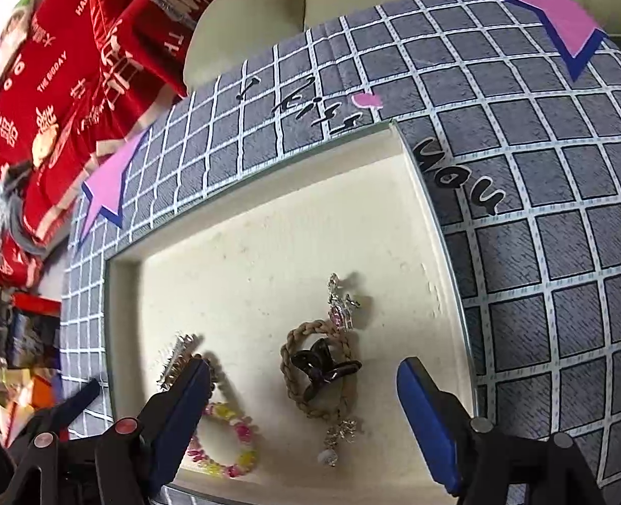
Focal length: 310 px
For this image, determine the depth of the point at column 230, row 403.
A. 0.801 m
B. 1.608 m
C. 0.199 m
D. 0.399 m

C.

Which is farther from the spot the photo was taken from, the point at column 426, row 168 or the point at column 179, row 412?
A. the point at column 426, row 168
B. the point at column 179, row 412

A.

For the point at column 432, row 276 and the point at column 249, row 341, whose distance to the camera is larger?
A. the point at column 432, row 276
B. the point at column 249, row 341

B.

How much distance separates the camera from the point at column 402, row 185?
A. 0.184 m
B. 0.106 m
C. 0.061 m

A.

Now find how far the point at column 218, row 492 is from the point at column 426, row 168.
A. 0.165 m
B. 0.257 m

B.

